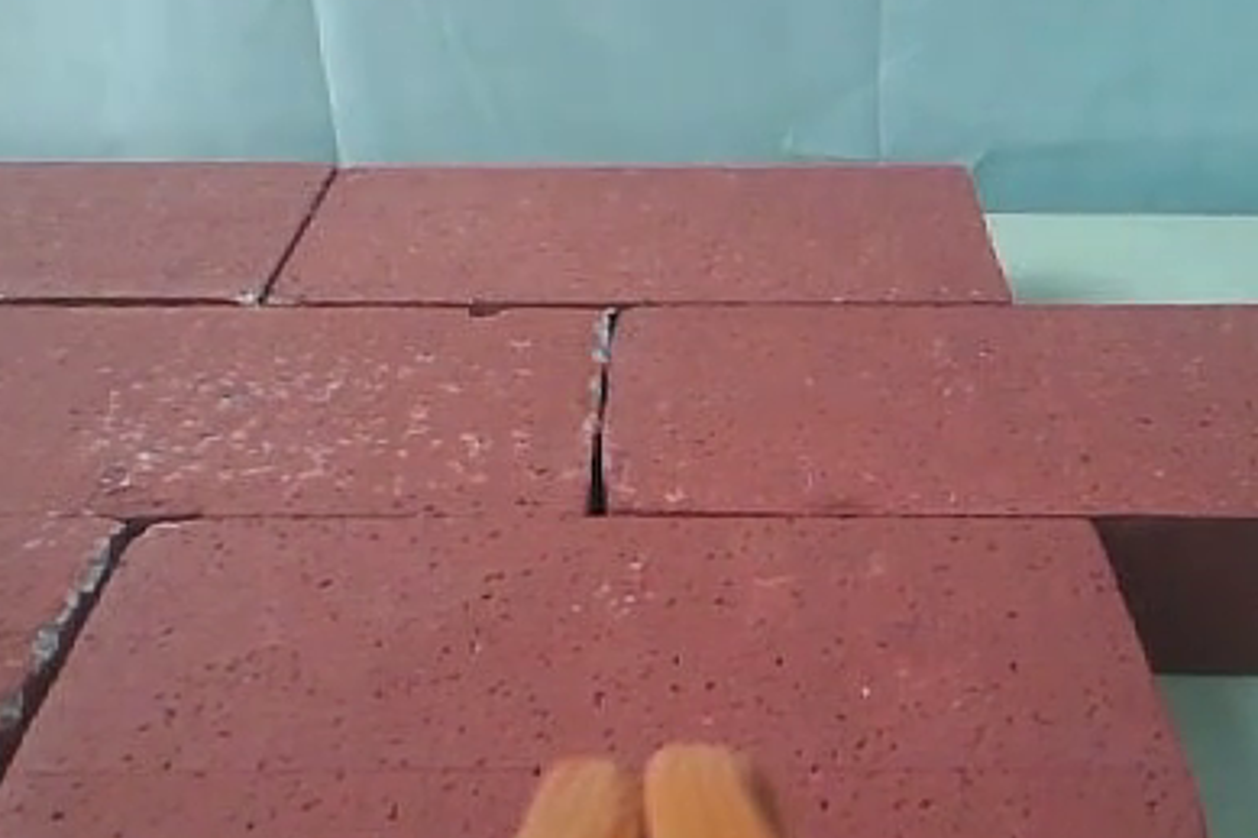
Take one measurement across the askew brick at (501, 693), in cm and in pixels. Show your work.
True size: about 23.4 cm
Edges: (55, 688), (1154, 701)
Size in pixels = sqrt((1154 - 55)^2 + (701 - 688)^2) = 1099 px
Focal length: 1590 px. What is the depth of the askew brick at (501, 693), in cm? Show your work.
Depth = focal length * true size / size in pixels = 1590 * 23.4 / 1099 = 33.9 cm
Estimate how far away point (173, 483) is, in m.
0.414
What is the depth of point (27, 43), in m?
0.710
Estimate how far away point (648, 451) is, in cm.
42.4
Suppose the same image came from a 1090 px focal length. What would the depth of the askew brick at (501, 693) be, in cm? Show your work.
Depth = focal length * true size / size in pixels = 1090 * 23.4 / 1099 = 23.2 cm
